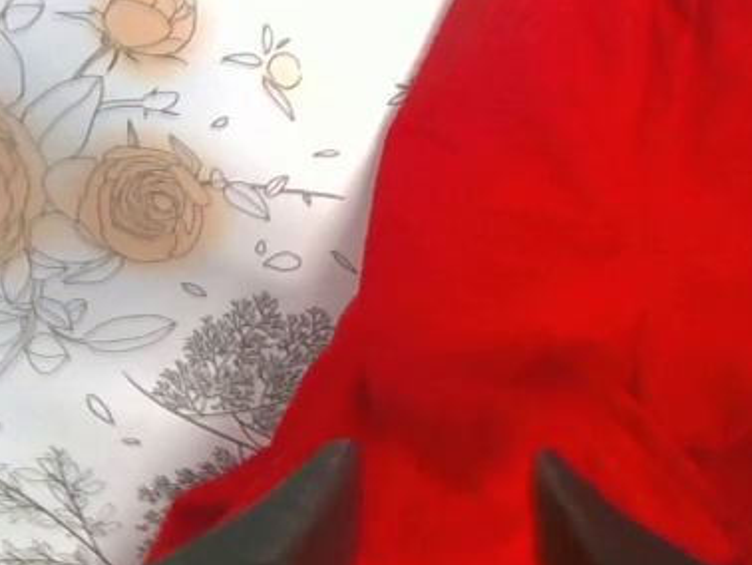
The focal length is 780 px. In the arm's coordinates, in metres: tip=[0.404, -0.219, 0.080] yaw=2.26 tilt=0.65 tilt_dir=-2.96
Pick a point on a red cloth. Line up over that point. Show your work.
Red cloth: pixel (743, 154)
Where the gripper would land: (372, 385)
Offset right in the picture ≈ 0.105 m
Offset up in the picture ≈ 0.053 m
Picture right, in the arm's axes = (cos(yaw), sin(yaw)) = (cos(2.26), sin(2.26)) = (-0.636, 0.772)
Picture up, in the arm's axes = (-sin(yaw), cos(yaw)) = (-0.772, -0.636)
Move = offset right * picture right + offset up * picture up = 0.105 * (-0.636, 0.772) + 0.053 * (-0.772, -0.636) = (-0.108, 0.047) m
Target = tip + move = (0.404, -0.219) + (-0.108, 0.047) = (0.296, -0.172) m
Distance to move = sqrt((-0.108)^2 + 0.047^2) = 0.118 m
Already lined up (within 0.02 m)? 0.118 >= 0.02, so no
